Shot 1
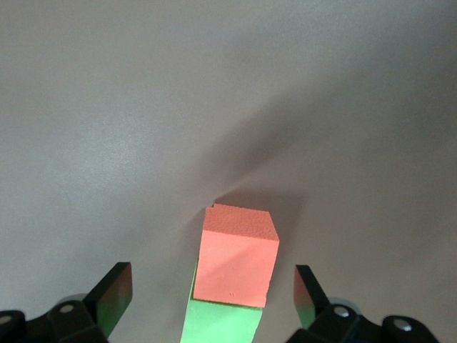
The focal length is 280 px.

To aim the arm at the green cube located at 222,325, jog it 3 mm to the right and 68 mm down.
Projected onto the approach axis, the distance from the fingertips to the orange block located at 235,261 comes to 48 mm.
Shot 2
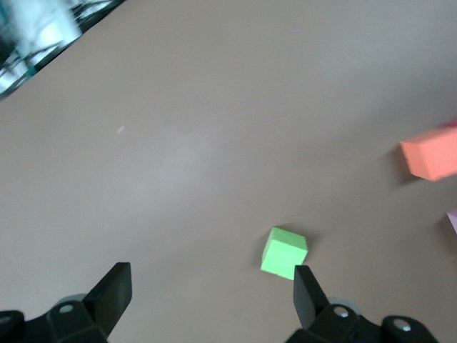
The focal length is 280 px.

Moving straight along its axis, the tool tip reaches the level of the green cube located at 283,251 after 288 mm.
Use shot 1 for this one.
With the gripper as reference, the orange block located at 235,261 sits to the right.
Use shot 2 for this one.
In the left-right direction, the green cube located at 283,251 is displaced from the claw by 98 mm to the right.
